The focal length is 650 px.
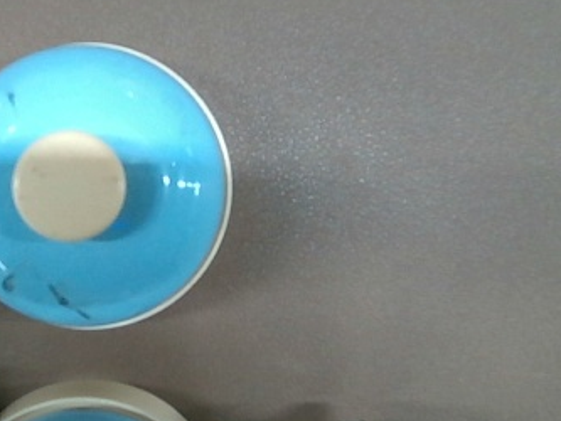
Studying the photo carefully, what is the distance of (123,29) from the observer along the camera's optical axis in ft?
0.495

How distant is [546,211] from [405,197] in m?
0.035

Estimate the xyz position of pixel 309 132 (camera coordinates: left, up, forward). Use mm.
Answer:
(-6, 19, 159)

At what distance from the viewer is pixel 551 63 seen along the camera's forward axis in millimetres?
168

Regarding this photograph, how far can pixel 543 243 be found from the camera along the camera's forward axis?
0.170 meters

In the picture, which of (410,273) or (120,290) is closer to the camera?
(120,290)

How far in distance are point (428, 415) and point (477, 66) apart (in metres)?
0.086

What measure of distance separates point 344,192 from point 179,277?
0.169 ft

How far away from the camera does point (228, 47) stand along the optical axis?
0.155 m

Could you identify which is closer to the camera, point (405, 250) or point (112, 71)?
point (112, 71)

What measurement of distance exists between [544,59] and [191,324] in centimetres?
10.7

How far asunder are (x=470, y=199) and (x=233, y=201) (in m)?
0.058

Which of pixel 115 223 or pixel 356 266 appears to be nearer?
pixel 115 223

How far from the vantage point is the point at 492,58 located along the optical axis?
16.5cm

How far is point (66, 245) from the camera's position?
11.5 cm

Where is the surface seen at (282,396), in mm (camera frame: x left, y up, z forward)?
(0, -45, 162)

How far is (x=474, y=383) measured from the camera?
6.65 inches

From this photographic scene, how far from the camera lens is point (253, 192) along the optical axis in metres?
0.158

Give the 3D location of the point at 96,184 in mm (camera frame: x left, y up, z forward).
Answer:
(32, 5, 111)

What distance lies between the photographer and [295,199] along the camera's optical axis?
0.523ft

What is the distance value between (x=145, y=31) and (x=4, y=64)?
3.5cm
